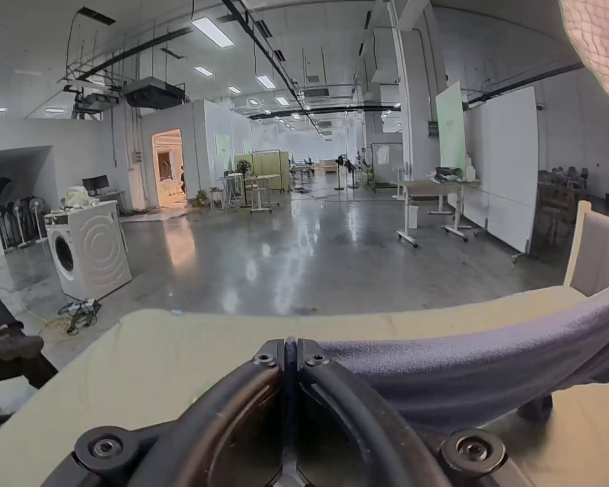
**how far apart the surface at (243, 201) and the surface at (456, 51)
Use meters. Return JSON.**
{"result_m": 6.846}

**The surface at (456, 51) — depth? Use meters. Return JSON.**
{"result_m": 4.769}

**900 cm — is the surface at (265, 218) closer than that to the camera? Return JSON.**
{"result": true}

